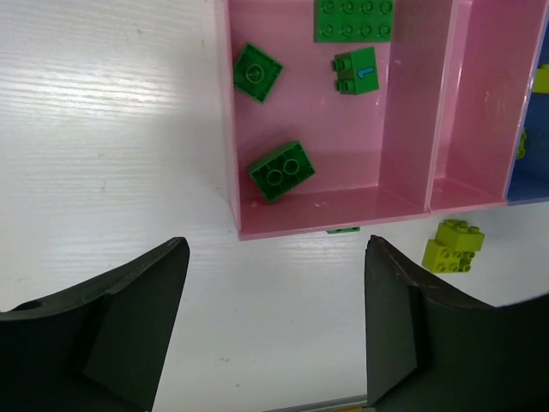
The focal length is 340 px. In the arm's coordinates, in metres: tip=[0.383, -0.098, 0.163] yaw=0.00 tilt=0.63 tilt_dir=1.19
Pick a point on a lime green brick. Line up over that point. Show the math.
Lime green brick: at (460, 236)
Spot straight below the gripper: (234, 199)
Error right in the image ≈ 0.229 m
Error up in the image ≈ -0.064 m
Image right, in the arm's axes = (cos(yaw), sin(yaw)) = (cos(0.00), sin(0.00)) = (1.000, 0.000)
Image up, in the arm's axes = (-sin(yaw), cos(yaw)) = (0.000, 1.000)
Move = error right · image right + error up · image up = 0.229 · (1.000, 0.000) + (-0.064) · (0.000, 1.000) = (0.229, -0.064) m
Target = tip + move = (0.383, -0.098) + (0.229, -0.064) = (0.612, -0.162) m
Distance to move = √(0.229² + (-0.064)²) = 0.238 m
Lined up before moving (within 0.02 m)? 0.238 ≥ 0.02, so no
